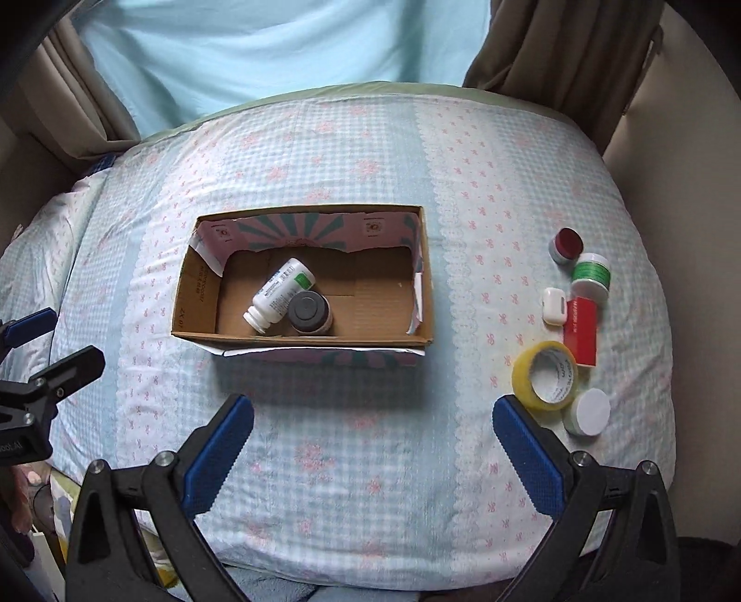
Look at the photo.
Q: Using pixel coordinates with the origin at the top-left corner, does the yellow tape roll have a smaller x value than the white-lidded jar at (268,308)?
A: no
Q: Would pushing the white-lidded jar toward the yellow tape roll send it rightward in this image?
A: yes
Q: With the least rotation, the arm should get the red box at (580,329) off the edge of the image. Should the camera yaw left or right?
A: left
